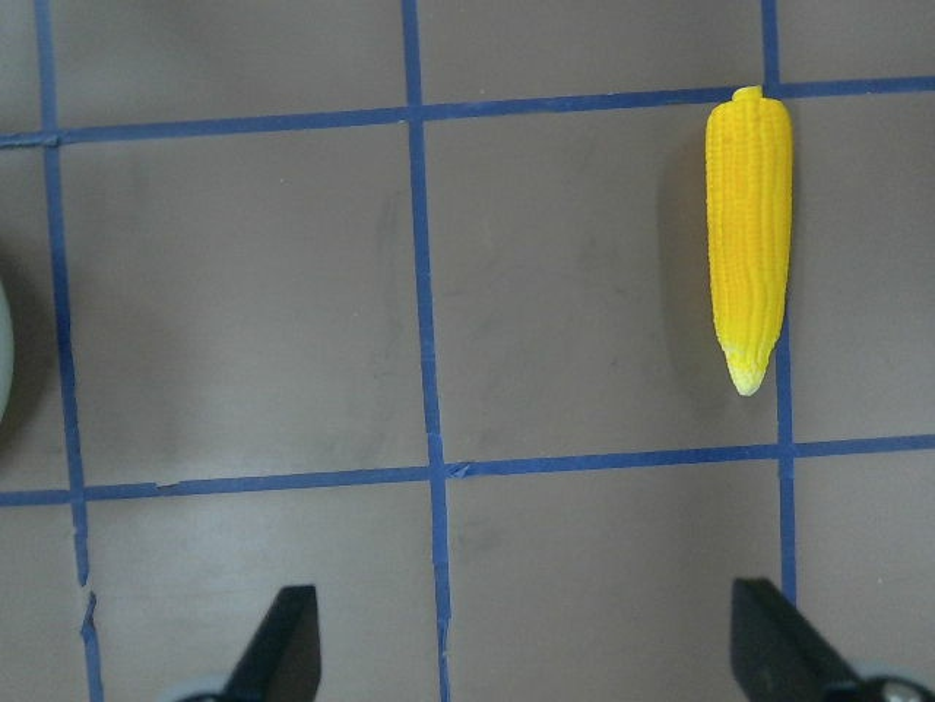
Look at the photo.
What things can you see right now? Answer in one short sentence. I can see an ear of corn on a grey surface with a taped grid, the edge of a pale rounded object on the left, and my dark gripper fingers.
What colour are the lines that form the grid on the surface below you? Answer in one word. Blue
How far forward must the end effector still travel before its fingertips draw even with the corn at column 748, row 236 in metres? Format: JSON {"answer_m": 0.260}
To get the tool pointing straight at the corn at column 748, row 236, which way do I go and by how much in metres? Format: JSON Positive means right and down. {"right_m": 0.153, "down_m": -0.102}
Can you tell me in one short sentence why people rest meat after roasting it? Resting lets the juices settle back through the meat so fewer run out when it's cut.
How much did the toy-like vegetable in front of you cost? I can't tell its price.
